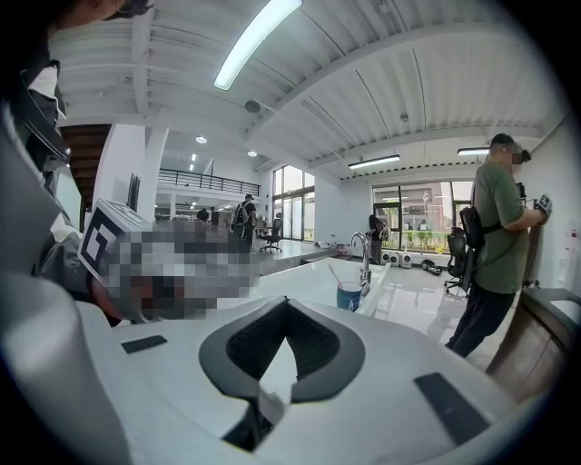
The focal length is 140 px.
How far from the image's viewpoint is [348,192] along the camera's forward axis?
441.8 centimetres

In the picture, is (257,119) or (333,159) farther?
(333,159)

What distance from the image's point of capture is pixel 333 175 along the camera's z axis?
13.828 ft

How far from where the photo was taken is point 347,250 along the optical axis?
446.7 centimetres

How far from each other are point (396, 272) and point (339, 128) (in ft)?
11.317

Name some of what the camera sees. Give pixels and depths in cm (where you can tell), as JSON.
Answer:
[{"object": "cup", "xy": [348, 296], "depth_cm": 35.0}, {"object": "toothbrush", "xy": [333, 272]}]

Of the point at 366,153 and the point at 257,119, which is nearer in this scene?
the point at 257,119

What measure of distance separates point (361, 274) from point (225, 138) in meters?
2.683

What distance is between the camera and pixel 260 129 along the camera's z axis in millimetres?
1827

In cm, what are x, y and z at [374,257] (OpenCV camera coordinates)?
(249.2, 75.3, 356.3)

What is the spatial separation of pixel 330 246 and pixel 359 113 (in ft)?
13.197

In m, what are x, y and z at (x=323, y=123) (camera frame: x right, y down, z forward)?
(0.578, -1.796, 1.879)

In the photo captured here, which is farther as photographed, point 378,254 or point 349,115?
point 378,254

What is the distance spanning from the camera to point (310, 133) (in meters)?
2.152

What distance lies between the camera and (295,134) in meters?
2.240

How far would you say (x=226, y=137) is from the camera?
1948mm

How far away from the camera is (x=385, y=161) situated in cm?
225.6

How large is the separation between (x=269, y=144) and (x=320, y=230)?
3633mm
